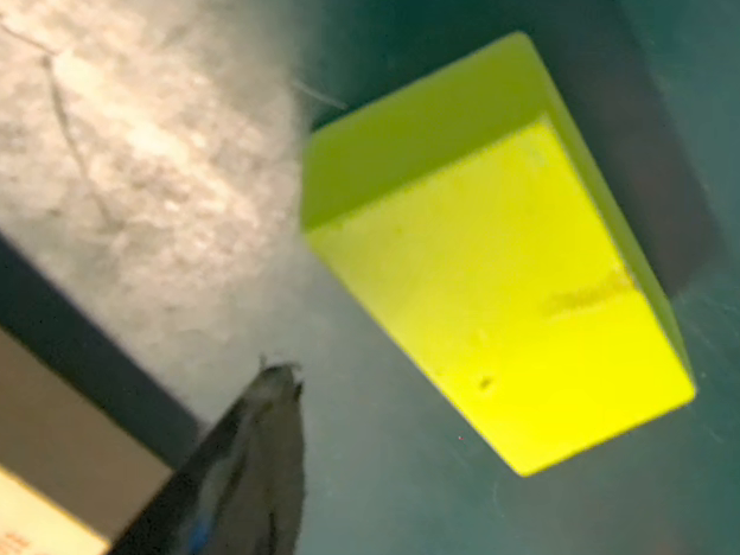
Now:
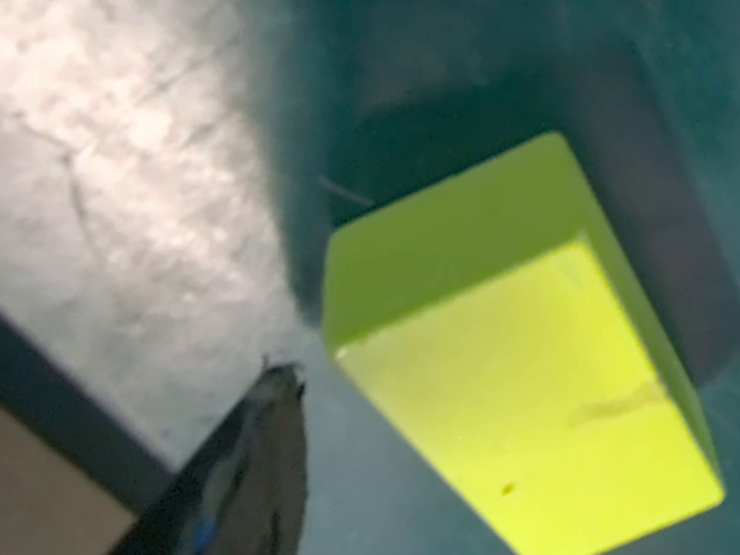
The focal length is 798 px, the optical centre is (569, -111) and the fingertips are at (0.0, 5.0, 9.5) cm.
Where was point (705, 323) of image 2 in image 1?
[673, 229]
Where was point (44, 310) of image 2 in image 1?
[29, 218]
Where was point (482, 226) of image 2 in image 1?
[452, 122]
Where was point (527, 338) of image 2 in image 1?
[498, 227]
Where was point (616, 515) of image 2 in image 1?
[591, 413]
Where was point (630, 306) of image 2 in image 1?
[596, 199]
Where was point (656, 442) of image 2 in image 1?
[626, 334]
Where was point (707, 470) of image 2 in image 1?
[676, 364]
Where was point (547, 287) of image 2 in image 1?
[515, 173]
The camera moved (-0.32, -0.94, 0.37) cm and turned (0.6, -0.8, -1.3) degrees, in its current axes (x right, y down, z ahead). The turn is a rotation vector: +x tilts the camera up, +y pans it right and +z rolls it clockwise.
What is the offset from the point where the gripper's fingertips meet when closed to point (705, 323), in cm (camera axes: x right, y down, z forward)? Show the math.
Same point in image 1: (673, 229)
Lens distortion: small
Corrected for the turn = (673, 229) rotated by (-0.6, 0.8, 1.3) degrees = (677, 242)
Shift in y = 242 - 323 = -81 px
Pixels from centre = 242 - (-111) = 353 px
Depth = (focal length * move down - pixels from centre * move ahead) / shift = (798 * (-0.94) - 353 * 0.37) / (-81) = (-750.12 - 130.61) / (-81) = -880.73 / (-81) = 10.9 cm
Right of the camera ~ 1.9 cm
Down from the camera ~ 5.5 cm
Offset = (right, down, depth) - fingertips = (1.9, 5.5, 10.9) - (0.0, 5.0, 9.5) = (1.9, 0.5, 1.4) cm
Between the fingers? maybe
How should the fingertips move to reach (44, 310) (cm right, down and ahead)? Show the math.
Same point in image 1: (29, 218)
Lens distortion: small
Corrected for the turn = (29, 218) rotated by (-0.6, 0.8, 1.3) degrees = (35, 213)
Shift in y = 213 - 310 = -97 px
Pixels from centre = 213 - (-111) = 324 px
Depth = (focal length * move down - pixels from centre * move ahead) / shift = (798 * (-0.94) - 324 * 0.37) / (-97) = (-750.12 - 119.88) / (-97) = -870 / (-97) = 9.0 cm
Right of the camera ~ -5.9 cm
Down from the camera ~ 4.4 cm
Offset = (right, down, depth) - fingertips = (-5.9, 4.4, 9.0) - (0.0, 5.0, 9.5) = (-5.9, -0.6, -0.5) cm
Between the fingers? no
